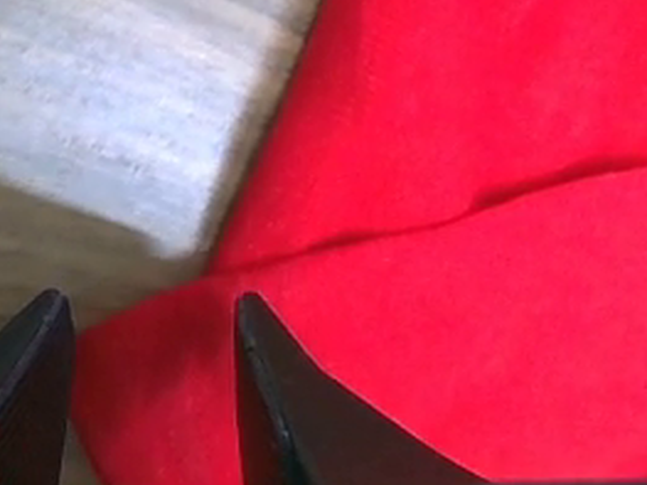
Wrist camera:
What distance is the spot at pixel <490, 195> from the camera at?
7 in

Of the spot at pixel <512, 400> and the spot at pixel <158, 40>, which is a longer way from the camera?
the spot at pixel <512, 400>

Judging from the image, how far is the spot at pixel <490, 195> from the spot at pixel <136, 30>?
3 in

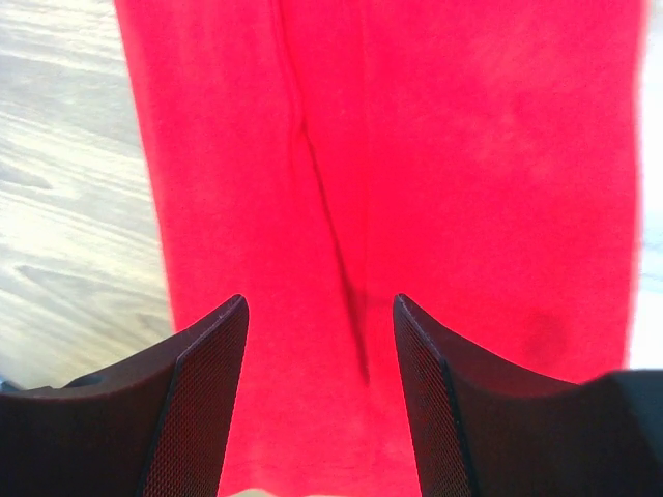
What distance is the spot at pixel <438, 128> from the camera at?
7 in

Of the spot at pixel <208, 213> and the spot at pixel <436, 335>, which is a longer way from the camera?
the spot at pixel <208, 213>

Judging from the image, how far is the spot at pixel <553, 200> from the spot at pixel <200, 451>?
6 in

